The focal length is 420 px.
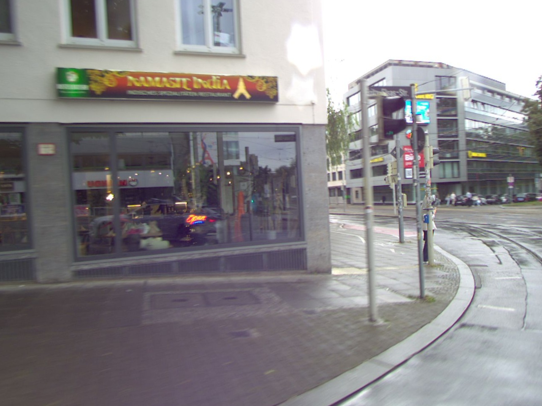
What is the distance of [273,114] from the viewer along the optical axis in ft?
28.3

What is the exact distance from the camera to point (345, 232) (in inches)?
815

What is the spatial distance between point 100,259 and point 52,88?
3.04 m

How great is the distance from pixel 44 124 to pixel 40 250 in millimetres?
2121

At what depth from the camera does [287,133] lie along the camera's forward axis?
9.37 meters

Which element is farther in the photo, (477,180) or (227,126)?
(477,180)

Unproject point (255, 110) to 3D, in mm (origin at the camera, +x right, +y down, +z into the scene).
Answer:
(-317, -1810, 8532)

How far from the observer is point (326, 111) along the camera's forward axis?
893 centimetres

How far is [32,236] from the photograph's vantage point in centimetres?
748

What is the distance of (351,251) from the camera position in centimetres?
1331

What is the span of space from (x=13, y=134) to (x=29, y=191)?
4.17 ft

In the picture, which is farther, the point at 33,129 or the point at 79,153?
the point at 79,153

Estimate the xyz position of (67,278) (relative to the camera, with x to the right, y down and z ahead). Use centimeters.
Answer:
(-360, 129, 762)

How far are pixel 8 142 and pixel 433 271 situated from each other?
952 cm

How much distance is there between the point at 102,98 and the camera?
768cm

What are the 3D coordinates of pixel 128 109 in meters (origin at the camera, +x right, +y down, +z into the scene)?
(-2.63, -1.67, 7.90)

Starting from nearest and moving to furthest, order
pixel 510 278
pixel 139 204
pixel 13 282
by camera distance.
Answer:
pixel 13 282, pixel 510 278, pixel 139 204

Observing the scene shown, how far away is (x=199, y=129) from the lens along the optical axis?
8.25m

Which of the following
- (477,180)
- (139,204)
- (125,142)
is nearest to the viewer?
(125,142)

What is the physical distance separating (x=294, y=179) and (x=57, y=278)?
495cm

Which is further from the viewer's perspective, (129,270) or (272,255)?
(272,255)

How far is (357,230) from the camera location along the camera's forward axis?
21.5 meters

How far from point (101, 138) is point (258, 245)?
12.4ft
